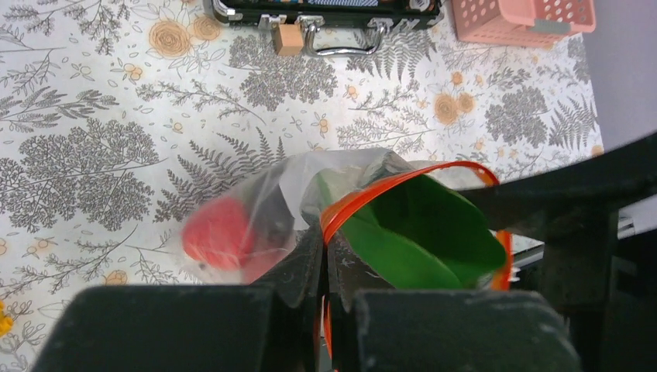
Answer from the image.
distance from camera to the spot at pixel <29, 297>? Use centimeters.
~28.5 centimeters
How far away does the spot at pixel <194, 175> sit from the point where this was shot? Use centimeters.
~34.4 centimeters
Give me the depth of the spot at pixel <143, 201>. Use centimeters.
~32.5 centimeters
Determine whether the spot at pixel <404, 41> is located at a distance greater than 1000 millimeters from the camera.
no
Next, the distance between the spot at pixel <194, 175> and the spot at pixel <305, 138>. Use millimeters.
~131 millimeters
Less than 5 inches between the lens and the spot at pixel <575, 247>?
no
